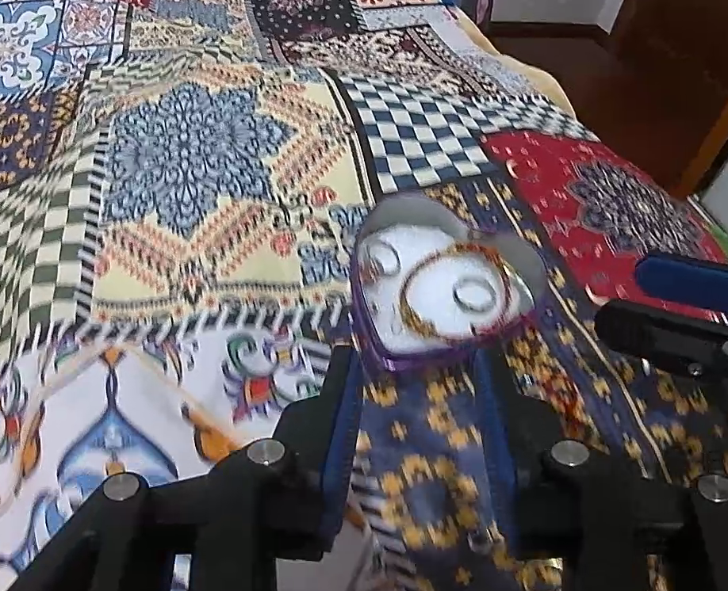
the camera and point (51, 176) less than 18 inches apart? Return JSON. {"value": true}
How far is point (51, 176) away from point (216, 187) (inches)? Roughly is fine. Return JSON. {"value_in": 5}
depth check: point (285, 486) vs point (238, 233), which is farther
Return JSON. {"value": "point (238, 233)"}
